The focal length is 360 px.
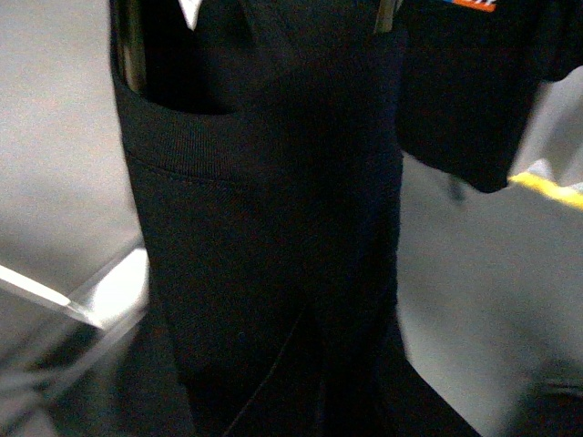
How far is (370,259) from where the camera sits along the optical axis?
0.076 m

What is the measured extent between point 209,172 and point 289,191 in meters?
0.019

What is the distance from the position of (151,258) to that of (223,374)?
36 mm

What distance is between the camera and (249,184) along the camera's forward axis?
7.7cm

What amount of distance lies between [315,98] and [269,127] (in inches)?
0.43

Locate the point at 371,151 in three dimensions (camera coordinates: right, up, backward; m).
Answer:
(0.015, 0.014, -0.070)

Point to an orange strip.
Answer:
(474, 5)

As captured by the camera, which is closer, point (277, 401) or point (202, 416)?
point (277, 401)

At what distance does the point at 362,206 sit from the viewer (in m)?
0.072

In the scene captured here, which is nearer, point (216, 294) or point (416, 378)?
point (416, 378)

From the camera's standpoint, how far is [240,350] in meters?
0.093

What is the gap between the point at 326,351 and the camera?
0.225ft

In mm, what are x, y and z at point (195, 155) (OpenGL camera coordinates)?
(-21, 15, -80)

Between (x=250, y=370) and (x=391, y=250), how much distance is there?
0.157ft

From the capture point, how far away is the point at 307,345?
6.9cm

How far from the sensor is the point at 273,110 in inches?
2.76

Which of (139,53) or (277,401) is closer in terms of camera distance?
(277,401)

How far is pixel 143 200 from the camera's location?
0.091 m
